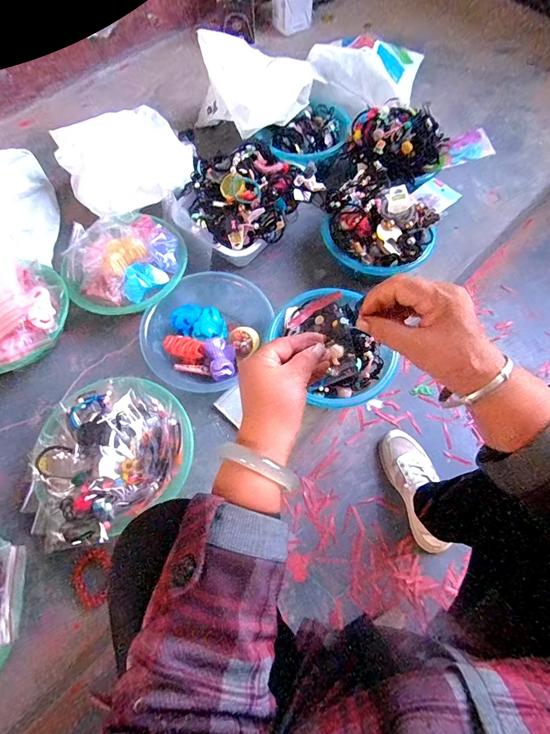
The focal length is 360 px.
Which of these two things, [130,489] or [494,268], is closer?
[130,489]

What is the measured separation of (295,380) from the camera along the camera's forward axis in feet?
1.013

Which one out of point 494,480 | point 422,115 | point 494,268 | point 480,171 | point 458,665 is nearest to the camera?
point 458,665

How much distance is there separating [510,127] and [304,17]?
753mm

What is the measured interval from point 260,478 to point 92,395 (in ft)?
1.307

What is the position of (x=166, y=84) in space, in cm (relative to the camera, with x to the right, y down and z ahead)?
(-34.7, -90.6, 114.1)

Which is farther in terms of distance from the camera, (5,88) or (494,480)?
(5,88)

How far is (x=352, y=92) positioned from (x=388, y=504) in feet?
3.241

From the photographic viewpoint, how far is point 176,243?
2.268 feet

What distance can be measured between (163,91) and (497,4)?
115.2cm

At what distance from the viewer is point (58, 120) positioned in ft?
3.521

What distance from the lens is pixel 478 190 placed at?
0.884 meters

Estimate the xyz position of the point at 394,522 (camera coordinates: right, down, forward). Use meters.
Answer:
(0.251, 0.325, 0.746)

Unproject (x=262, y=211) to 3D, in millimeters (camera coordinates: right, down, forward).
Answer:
(-25, -305, 696)

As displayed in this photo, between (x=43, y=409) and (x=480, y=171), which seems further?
(x=480, y=171)

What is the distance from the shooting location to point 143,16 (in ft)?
3.511

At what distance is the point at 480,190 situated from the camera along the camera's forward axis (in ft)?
2.906

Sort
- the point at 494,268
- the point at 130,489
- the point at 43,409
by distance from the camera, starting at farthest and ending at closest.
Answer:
the point at 494,268 > the point at 43,409 > the point at 130,489

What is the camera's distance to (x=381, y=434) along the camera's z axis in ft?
2.692

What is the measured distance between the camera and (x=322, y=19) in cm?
118.4

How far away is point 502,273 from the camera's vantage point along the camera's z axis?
0.999 meters

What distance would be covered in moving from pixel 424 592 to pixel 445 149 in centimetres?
93.6

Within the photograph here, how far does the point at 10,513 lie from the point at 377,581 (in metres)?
0.678
